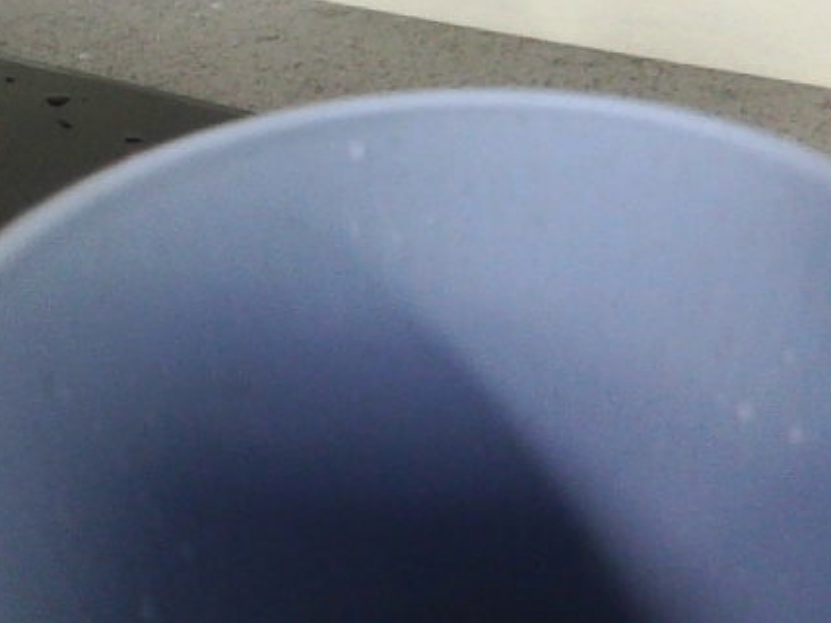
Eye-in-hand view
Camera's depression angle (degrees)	43
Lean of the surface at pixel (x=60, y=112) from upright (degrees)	89
